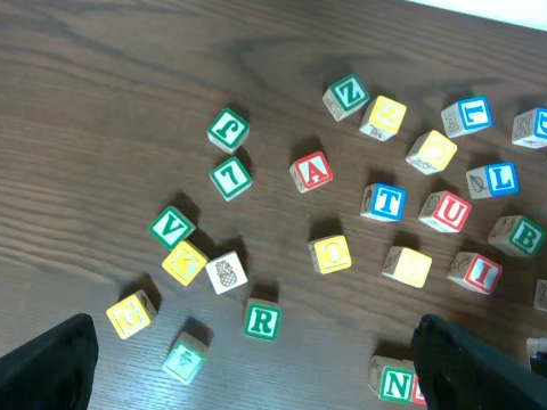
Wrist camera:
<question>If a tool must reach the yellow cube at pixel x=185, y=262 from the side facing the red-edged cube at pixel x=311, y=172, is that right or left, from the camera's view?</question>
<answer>right</answer>
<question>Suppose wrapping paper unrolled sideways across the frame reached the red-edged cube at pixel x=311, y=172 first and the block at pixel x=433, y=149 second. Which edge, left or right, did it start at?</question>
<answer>left</answer>
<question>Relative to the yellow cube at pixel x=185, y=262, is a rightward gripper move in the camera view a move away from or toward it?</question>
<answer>away from</answer>
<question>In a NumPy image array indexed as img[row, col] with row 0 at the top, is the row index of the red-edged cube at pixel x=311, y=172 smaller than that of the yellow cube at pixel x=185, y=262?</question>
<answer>yes</answer>
